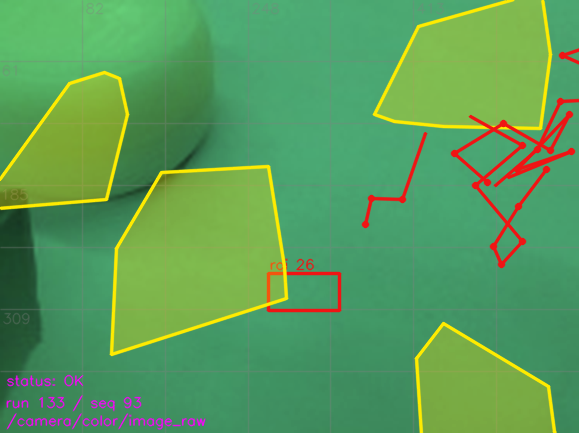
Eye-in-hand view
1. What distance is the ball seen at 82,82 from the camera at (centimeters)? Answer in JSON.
{"result_cm": 14.7}
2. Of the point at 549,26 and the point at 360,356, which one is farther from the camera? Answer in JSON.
{"result": "point at 549,26"}
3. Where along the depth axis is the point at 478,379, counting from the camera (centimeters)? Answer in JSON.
{"result_cm": 13.8}
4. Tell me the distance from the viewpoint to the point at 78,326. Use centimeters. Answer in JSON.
{"result_cm": 14.5}
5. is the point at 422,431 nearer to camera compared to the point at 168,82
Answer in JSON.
{"result": true}
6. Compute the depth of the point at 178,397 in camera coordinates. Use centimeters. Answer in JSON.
{"result_cm": 13.5}
